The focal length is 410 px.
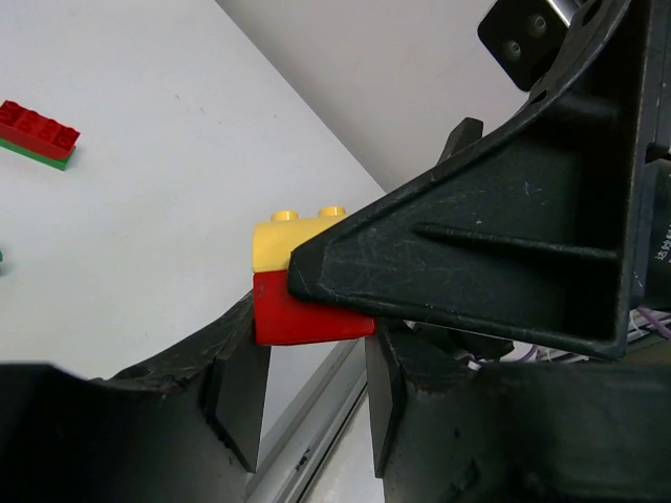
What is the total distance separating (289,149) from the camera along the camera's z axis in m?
0.684

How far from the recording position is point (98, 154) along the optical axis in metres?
0.442

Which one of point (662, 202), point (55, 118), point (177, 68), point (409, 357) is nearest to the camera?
point (409, 357)

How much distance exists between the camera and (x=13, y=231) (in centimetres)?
34.7

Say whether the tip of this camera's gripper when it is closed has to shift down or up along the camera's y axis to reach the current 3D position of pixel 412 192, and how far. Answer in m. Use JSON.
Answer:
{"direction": "up", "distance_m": 0.032}

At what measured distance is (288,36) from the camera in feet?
2.692

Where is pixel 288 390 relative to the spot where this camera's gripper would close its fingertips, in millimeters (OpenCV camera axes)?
(-43, 126, 285)

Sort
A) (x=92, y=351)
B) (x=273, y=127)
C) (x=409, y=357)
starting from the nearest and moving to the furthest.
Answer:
(x=409, y=357) → (x=92, y=351) → (x=273, y=127)

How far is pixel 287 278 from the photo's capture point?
0.103 meters

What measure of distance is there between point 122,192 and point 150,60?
26.1cm

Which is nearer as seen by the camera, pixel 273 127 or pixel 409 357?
pixel 409 357

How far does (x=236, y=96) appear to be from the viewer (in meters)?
0.669

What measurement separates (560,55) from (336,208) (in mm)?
80

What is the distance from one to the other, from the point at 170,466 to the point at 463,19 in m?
0.770

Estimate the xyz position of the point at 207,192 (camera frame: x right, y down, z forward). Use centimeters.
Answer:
(-16.0, -7.9, 51.3)

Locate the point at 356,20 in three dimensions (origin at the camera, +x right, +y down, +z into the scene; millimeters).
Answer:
(39, -430, 747)

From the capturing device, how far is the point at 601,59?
10.9cm

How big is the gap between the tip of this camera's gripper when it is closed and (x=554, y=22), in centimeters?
15.1

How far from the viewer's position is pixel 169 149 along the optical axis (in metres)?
0.513

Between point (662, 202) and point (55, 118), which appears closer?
point (662, 202)

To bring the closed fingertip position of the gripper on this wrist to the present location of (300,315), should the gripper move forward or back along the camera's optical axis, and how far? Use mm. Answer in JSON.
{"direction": "back", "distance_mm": 39}

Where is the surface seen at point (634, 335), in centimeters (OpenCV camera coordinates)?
(53.2, 14.3, 72.3)

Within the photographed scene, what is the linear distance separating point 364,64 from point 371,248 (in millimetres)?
763

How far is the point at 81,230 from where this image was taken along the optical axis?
1.262 ft

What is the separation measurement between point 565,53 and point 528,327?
0.259ft

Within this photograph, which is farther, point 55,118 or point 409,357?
point 55,118

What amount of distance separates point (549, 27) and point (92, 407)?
206 millimetres
